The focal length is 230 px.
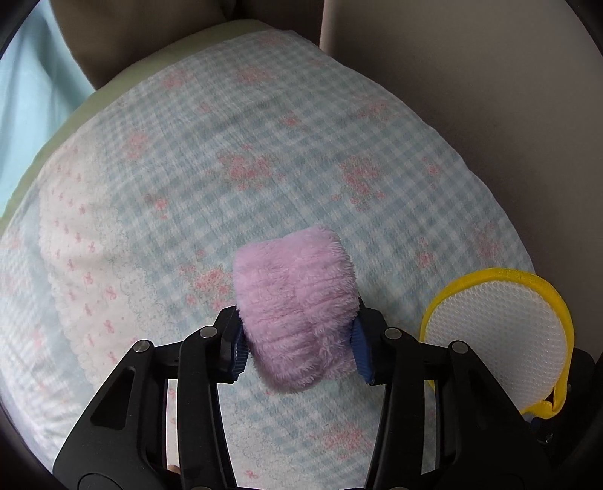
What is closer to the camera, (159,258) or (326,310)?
(326,310)

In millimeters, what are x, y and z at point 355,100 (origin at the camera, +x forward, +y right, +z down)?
(246, 64, -158)

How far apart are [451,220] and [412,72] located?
0.337m

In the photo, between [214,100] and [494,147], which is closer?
[214,100]

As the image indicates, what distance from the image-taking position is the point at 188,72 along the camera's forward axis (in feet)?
0.832

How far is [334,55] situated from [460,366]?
647 millimetres

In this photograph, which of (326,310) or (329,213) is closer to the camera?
(326,310)

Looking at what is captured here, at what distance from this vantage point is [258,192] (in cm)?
20.9

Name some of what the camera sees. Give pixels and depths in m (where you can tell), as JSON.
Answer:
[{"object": "scrubber", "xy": [498, 336]}, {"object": "fluffy lilac fleece roll", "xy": [296, 309], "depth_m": 0.084}, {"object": "blue-and-white checked quilt", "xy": [264, 151], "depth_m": 0.221}]

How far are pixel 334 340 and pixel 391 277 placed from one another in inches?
4.90

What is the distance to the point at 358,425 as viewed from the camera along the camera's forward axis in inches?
6.05

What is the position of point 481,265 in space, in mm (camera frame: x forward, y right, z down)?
(195, 195, 38)

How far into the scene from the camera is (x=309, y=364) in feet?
0.264

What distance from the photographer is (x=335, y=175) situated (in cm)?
21.6

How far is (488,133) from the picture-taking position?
28.6 centimetres

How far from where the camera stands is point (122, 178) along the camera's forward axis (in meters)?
0.206

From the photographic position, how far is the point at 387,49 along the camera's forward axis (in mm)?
345

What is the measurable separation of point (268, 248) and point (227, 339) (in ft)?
0.138
